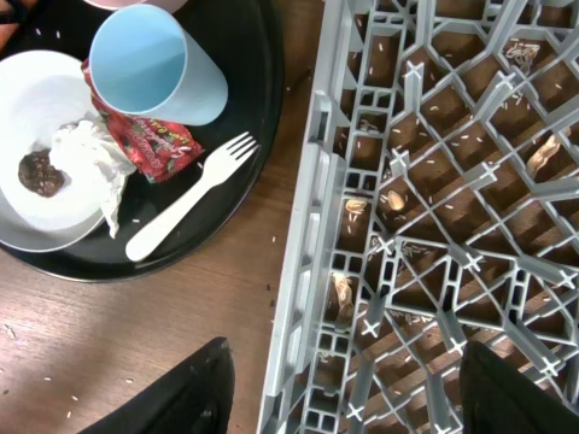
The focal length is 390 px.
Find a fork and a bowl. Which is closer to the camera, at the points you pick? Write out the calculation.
Fork: at (232, 154), depth: about 34.2 cm
Bowl: at (28, 97), depth: about 38.0 cm
Depths: 34.2 < 38.0
Closer to the camera: fork
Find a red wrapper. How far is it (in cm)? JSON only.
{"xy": [159, 146], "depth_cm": 34.1}
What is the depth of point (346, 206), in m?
0.326
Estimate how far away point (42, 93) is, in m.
0.379
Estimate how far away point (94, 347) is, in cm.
37.8
